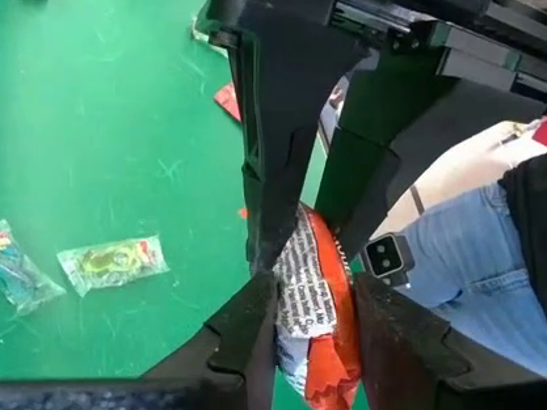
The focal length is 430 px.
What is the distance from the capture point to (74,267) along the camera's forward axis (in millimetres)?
306

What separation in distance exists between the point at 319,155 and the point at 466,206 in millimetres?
455

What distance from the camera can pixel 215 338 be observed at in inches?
2.73

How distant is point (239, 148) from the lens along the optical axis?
1.540ft

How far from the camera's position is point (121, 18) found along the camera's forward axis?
447 millimetres

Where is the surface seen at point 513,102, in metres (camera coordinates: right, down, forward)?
(0.057, -0.024, 0.100)

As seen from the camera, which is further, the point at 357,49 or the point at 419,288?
the point at 419,288

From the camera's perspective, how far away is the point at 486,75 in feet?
0.35

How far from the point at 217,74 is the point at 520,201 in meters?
0.58

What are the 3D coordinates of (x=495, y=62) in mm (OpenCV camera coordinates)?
(57, -37, 109)

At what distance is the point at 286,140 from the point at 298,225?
0.03m

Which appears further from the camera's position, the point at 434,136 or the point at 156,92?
the point at 156,92

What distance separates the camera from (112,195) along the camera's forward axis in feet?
1.16

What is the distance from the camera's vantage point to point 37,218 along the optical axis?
0.31 metres

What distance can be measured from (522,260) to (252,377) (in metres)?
0.83

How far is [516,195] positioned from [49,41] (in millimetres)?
747

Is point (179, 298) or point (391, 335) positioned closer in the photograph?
point (391, 335)

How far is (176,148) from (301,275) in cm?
33.8

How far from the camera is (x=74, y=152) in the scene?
349mm

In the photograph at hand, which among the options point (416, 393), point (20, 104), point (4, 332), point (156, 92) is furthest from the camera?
point (156, 92)

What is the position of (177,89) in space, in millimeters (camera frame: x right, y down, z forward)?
(-101, -121, 451)

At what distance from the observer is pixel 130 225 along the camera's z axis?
0.35 meters

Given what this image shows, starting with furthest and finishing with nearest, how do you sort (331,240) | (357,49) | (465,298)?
(465,298)
(331,240)
(357,49)
